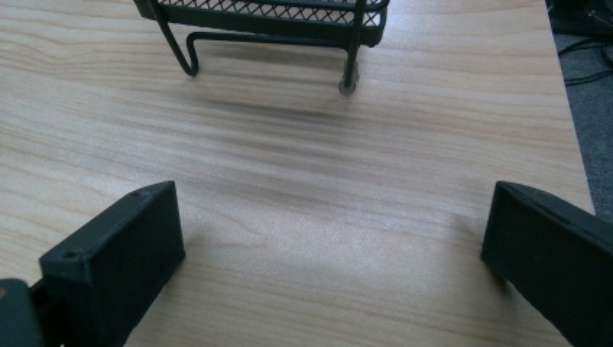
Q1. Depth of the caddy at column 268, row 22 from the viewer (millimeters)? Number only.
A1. 97

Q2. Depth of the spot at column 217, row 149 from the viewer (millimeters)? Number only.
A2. 111

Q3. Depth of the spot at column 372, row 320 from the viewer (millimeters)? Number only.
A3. 86

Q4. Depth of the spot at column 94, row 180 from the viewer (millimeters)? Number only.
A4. 106

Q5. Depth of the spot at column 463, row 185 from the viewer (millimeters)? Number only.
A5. 104

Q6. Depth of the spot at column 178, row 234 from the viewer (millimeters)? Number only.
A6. 84

